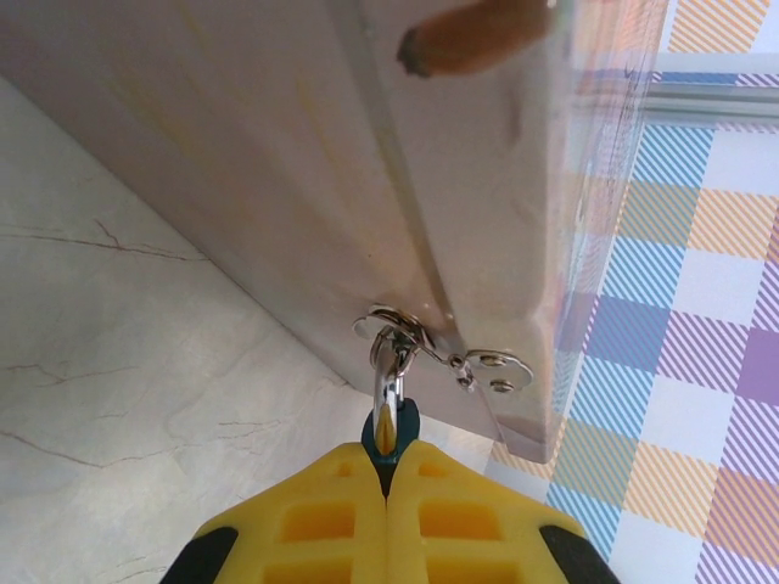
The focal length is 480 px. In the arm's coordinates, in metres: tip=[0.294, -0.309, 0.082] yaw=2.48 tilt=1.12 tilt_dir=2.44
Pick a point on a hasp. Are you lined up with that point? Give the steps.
Hasp: pixel (487, 365)
Spot straight below the gripper: (156, 385)
Error right in the image: about 0.026 m
Error up in the image: about 0.012 m
Image right, in the arm's axes = (cos(yaw), sin(yaw)) = (cos(2.48), sin(2.48)) = (-0.789, 0.614)
Image up, in the arm's axes = (-sin(yaw), cos(yaw)) = (-0.614, -0.789)
Move = error right * image right + error up * image up = 0.026 * (-0.789, 0.614) + 0.012 * (-0.614, -0.789) = (-0.028, 0.006) m
Target = tip + move = (0.294, -0.309) + (-0.028, 0.006) = (0.266, -0.303) m
Length of the move = sqrt((-0.028)^2 + 0.006^2) = 0.029 m
Lined up (within 0.02 m)? 0.029 >= 0.02, so no
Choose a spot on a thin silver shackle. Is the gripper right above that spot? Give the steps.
Thin silver shackle: pixel (386, 368)
Spot straight below the gripper: (156, 385)
Error right in the image: about 0.010 m
Error up in the image: about 0.018 m
Image right, in the arm's axes = (cos(yaw), sin(yaw)) = (cos(2.48), sin(2.48)) = (-0.789, 0.614)
Image up, in the arm's axes = (-sin(yaw), cos(yaw)) = (-0.614, -0.789)
Move = error right * image right + error up * image up = 0.010 * (-0.789, 0.614) + 0.018 * (-0.614, -0.789) = (-0.019, -0.008) m
Target = tip + move = (0.294, -0.309) + (-0.019, -0.008) = (0.275, -0.317) m
Length of the move = sqrt((-0.019)^2 + (-0.008)^2) = 0.021 m
Lined up (within 0.02 m)? 0.021 >= 0.02, so no
